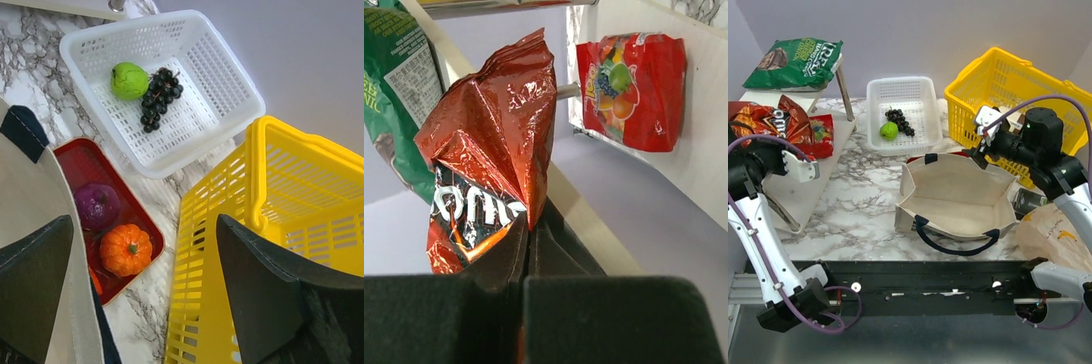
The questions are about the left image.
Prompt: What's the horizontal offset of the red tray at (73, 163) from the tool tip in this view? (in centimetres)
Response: Left by 12.6cm.

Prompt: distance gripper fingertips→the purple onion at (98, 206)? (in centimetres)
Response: Around 29.2cm.

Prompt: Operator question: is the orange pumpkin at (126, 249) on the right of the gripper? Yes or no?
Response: No.

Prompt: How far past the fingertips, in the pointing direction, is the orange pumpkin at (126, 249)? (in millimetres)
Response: Around 125mm.

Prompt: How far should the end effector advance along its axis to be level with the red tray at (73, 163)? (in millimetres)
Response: Around 263mm.

